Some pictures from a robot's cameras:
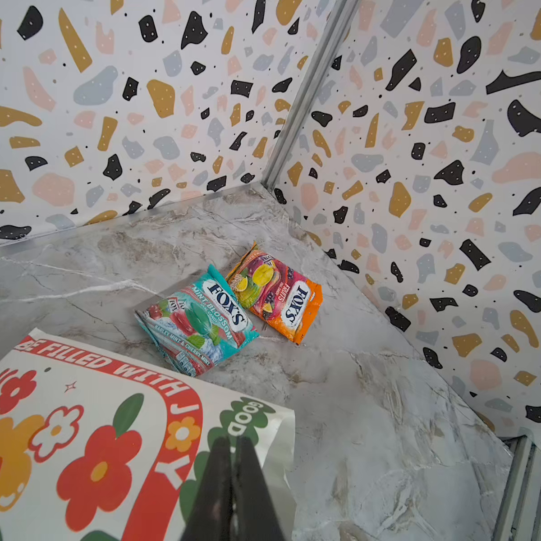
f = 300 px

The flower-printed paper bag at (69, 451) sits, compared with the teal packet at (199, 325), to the left in the photo.
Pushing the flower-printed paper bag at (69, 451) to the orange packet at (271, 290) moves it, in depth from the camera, farther
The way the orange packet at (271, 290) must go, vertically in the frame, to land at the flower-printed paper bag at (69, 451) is down.
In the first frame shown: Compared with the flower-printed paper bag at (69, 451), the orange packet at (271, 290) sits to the right in the photo.
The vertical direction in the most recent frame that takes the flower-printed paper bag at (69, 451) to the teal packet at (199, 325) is up.
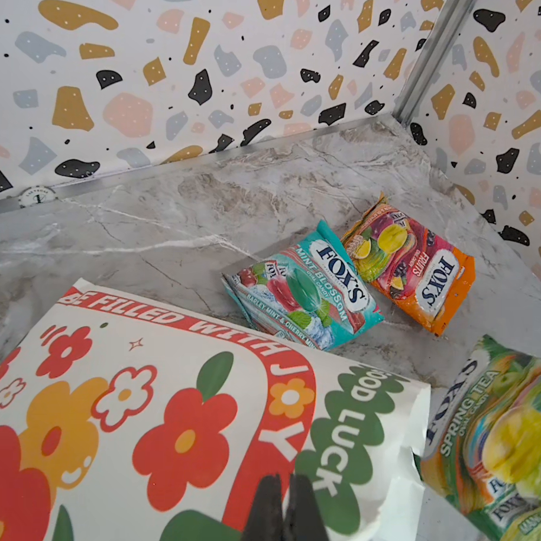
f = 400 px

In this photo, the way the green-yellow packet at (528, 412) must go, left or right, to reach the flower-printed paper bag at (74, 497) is left.
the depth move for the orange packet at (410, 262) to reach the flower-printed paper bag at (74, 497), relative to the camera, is closer
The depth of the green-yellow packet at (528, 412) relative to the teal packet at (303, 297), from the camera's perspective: closer.
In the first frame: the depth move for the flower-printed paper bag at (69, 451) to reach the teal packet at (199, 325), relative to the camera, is farther
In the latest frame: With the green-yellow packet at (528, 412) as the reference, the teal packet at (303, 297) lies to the left in the picture.
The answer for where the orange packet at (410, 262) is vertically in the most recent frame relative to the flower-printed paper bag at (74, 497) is up.
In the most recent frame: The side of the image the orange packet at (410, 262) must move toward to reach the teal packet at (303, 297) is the left.
